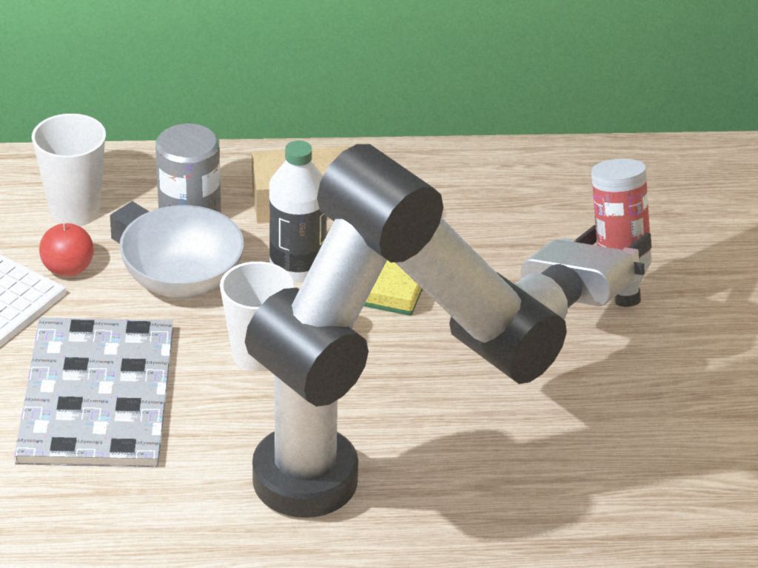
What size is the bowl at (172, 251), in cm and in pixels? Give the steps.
Real size ≈ 13.8 cm
Opposite edges: (121, 251), (242, 251)
Size in the image = 242 - 121 = 121 px
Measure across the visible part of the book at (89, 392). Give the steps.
Real size ≈ 15.0 cm
Opposite edges: (26, 391), (166, 394)
Size in the image = sqrt((166 - 26)^2 + (394 - 391)^2) = 140 px
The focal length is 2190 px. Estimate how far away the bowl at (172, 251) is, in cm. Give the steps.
Distance = focal length * real size / size in the image = 2190 * 13.8 / 121 = 249.8 cm
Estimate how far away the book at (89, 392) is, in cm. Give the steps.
Distance = focal length * real size / size in the image = 2190 * 15.0 / 140 = 234.6 cm
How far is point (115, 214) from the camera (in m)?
2.542
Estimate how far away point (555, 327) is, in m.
2.258
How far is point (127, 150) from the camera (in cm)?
269.7
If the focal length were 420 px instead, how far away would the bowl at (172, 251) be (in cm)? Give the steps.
Distance = focal length * real size / size in the image = 420 * 13.8 / 121 = 47.9 cm
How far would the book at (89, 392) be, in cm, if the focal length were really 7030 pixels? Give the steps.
Distance = focal length * real size / size in the image = 7030 * 15.0 / 140 = 753.2 cm
